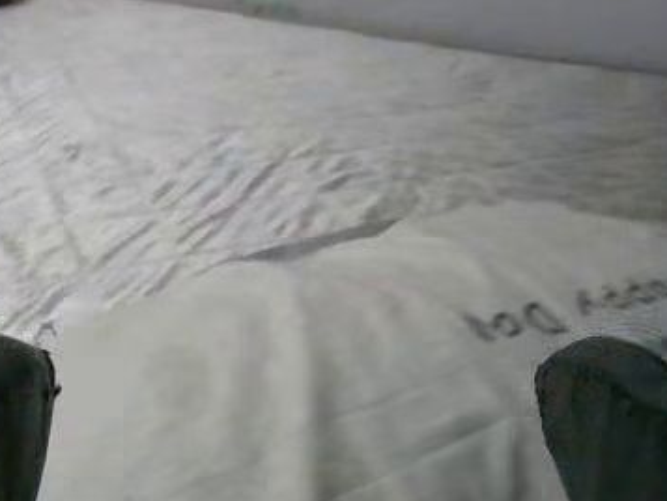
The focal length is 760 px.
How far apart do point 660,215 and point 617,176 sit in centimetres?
8.8

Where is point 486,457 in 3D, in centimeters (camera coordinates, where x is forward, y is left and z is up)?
(32.3, -6.4, -8.7)

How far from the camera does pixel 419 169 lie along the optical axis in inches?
36.44

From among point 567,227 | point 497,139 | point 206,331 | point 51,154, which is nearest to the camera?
point 206,331

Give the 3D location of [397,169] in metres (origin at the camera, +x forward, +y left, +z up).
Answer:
(0.921, -0.072, 0.093)

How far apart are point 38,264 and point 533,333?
1.594 ft

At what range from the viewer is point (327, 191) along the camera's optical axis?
0.864 meters

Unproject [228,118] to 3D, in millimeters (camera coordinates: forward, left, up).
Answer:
(1016, 139, 172)

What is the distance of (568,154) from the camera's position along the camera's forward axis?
3.234 feet

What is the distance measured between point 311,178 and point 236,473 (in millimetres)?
615

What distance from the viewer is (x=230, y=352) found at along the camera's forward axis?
1.154 feet

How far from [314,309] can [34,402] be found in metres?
0.288

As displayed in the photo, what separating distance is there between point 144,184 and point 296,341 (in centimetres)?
53.5

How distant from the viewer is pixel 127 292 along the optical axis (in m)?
0.670

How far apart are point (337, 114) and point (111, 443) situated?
2.593ft

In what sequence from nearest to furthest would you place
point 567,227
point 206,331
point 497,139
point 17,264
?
point 206,331 → point 567,227 → point 17,264 → point 497,139

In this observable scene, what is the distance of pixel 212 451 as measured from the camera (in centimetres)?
30.4

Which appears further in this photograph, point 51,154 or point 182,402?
point 51,154

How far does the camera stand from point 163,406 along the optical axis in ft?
1.059

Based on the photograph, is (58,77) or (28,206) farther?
(58,77)

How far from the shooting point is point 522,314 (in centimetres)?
39.1

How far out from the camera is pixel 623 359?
9.5cm

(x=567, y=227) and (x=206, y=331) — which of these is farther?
(x=567, y=227)
